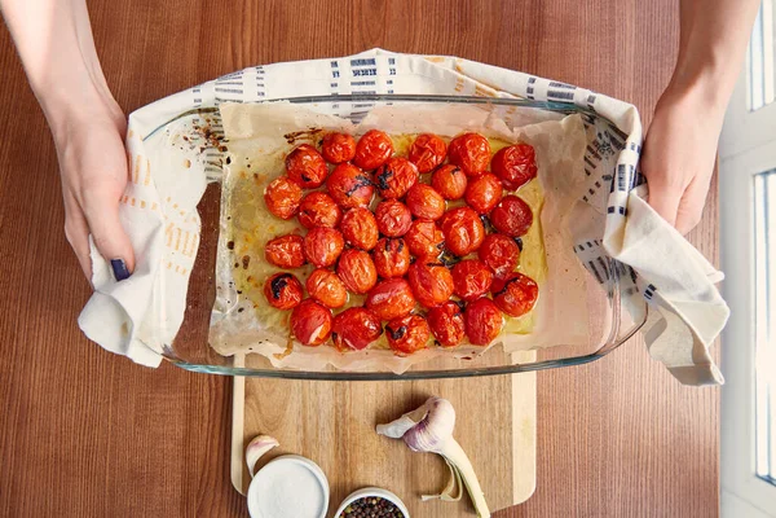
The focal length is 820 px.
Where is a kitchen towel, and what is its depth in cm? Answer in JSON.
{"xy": [379, 70], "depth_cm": 59.1}
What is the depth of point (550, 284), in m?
0.606
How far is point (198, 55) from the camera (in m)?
0.649
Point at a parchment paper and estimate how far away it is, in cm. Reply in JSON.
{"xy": [442, 121], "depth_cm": 60.1}
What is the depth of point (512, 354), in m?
0.595
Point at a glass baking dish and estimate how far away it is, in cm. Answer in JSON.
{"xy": [488, 363], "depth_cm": 59.2}
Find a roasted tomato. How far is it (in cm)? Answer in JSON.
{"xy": [356, 329], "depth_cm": 59.9}
